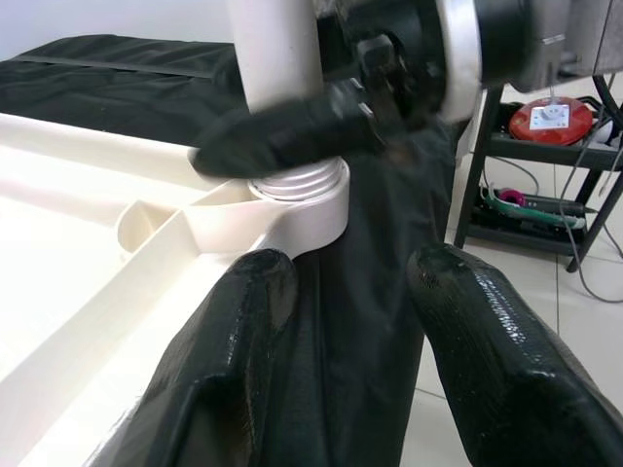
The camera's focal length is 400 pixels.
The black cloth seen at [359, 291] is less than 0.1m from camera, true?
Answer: no
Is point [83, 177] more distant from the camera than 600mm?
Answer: no
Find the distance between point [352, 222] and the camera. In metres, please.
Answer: 0.247m
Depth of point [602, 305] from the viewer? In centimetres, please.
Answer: 93.3cm
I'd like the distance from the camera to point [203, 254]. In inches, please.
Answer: 7.7in
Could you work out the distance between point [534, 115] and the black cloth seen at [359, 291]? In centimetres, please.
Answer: 90.8cm
